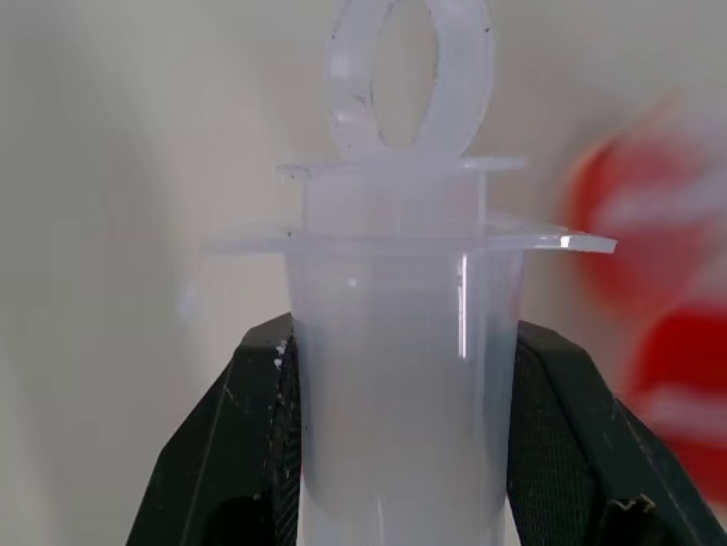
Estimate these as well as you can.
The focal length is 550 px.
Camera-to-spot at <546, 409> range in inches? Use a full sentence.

The scene depth at the spot at <546, 409> is 2.8 in.

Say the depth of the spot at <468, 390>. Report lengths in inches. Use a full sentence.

The scene depth at the spot at <468, 390> is 3.2 in.

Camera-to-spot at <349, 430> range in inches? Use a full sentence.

Relative to the camera, the spot at <349, 430> sits at a depth of 3.3 in.

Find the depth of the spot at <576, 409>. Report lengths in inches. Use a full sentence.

From the lens, the spot at <576, 409> is about 2.6 in away.

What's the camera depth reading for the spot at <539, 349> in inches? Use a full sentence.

Measured from the camera, the spot at <539, 349> is 3.1 in away.

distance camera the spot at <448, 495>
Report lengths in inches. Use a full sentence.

Relative to the camera, the spot at <448, 495> sits at a depth of 3.3 in.

